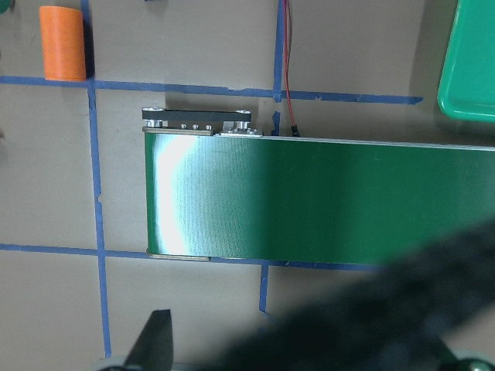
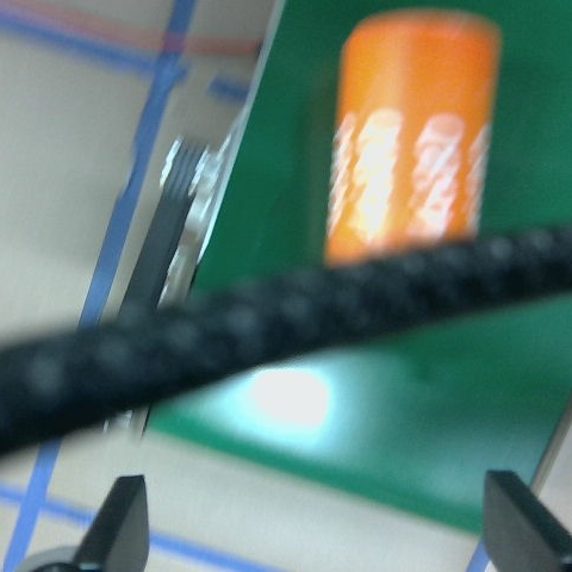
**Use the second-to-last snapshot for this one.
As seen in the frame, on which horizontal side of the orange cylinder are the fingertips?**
right

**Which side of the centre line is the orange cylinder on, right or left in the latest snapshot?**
right

